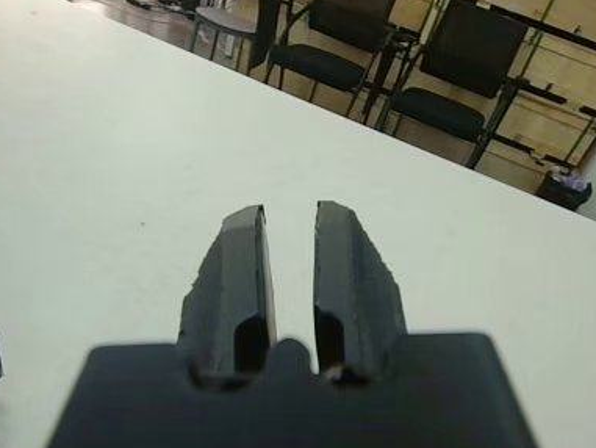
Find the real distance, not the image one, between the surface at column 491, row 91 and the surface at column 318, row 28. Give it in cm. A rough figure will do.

~102 centimeters.

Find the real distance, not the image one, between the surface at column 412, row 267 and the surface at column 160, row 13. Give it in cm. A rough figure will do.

~389 centimeters.

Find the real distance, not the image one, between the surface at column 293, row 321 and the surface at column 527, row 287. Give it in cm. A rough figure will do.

~23 centimeters.

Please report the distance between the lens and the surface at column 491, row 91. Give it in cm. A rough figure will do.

~250 centimeters.

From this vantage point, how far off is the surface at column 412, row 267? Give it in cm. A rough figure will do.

~36 centimeters.

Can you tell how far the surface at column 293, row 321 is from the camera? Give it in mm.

~275 millimeters.

